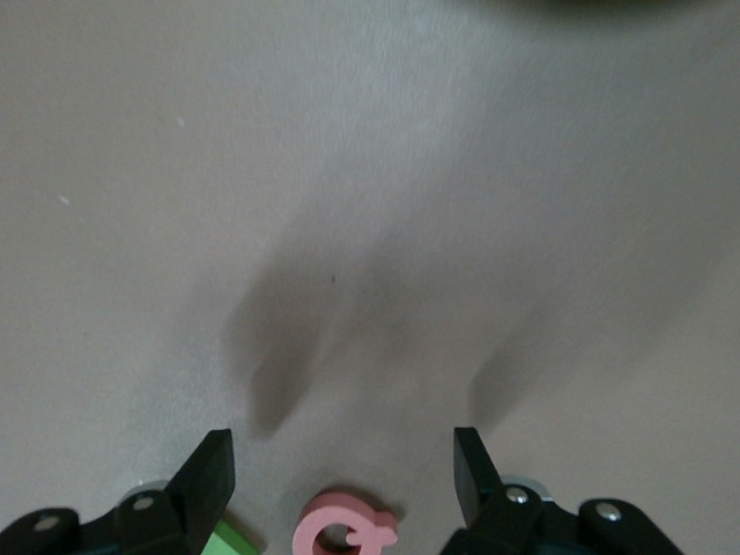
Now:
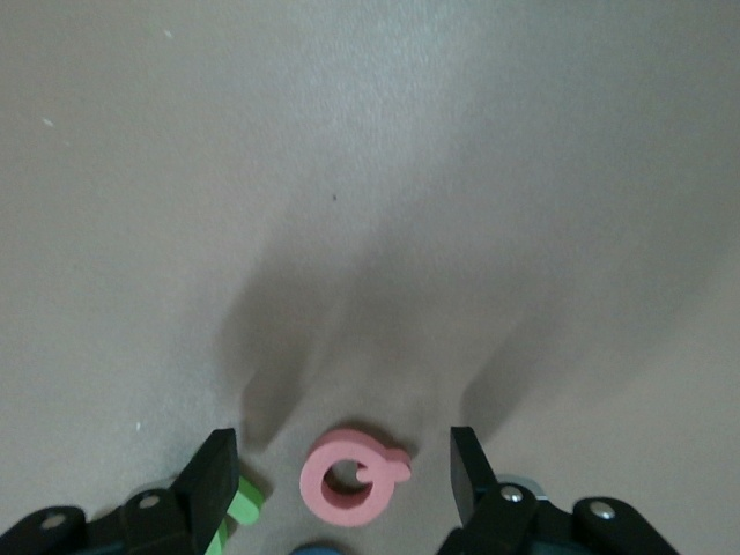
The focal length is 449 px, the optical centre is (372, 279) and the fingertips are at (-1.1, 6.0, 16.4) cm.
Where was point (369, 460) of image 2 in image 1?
[358, 525]
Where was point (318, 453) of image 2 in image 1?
[311, 516]
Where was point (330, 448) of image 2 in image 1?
[322, 512]
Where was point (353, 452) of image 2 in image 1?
[343, 517]
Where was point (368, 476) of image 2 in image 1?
[357, 540]
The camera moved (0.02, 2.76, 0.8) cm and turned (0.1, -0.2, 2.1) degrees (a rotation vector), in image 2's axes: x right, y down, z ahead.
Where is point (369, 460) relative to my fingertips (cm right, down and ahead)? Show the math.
Same point in image 1: (358, 525)
Lens distortion: small
Corrected for the turn = (358, 525) rotated by (-0.1, 0.2, -2.1) degrees = (369, 526)
Parallax in y = 526 - 460 = 66 px
Pixels from centre = 526 - 279 = 247 px
Depth = (focal length * move down - pixels from centre * move ahead) / parallax = (449 * 2.76 - 247 * 0.8) / 66 = (1239.24 - 197.6) / 66 = 1041.64 / 66 = 15.8 cm
Right of the camera = (x - centre x) * depth / focal length = (369 - 372) * 15.8 / 449 = -0.1 cm
Down from the camera = (y - centre y) * depth / focal length = (460 - 279) * 15.8 / 449 = 6.4 cm
From the fingertips = (right, down, depth) - fingertips = (-0.1, 6.4, 15.8) - (-1.1, 6.0, 16.4) = (1.0, 0.4, -0.6) cm
Is that point where the fingertips would close? yes
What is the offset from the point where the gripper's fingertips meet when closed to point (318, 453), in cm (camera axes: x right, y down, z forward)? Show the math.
Same point in image 1: (311, 516)
Lens distortion: small
Corrected for the turn = (311, 516) rotated by (-0.1, 0.2, -2.1) degrees = (321, 519)
Parallax in y = 519 - 453 = 66 px
Pixels from centre = 519 - 279 = 240 px
Depth = (focal length * move down - pixels from centre * move ahead) / parallax = (449 * 2.76 - 240 * 0.8) / 66 = (1239.24 - 192) / 66 = 1047.24 / 66 = 15.9 cm
Right of the camera = (x - centre x) * depth / focal length = (318 - 372) * 15.9 / 449 = -1.9 cm
Down from the camera = (y - centre y) * depth / focal length = (453 - 279) * 15.9 / 449 = 6.2 cm
From the fingertips = (right, down, depth) - fingertips = (-1.9, 6.2, 15.9) - (-1.1, 6.0, 16.4) = (-0.8, 0.2, -0.5) cm
Is that point where the fingertips would close? yes
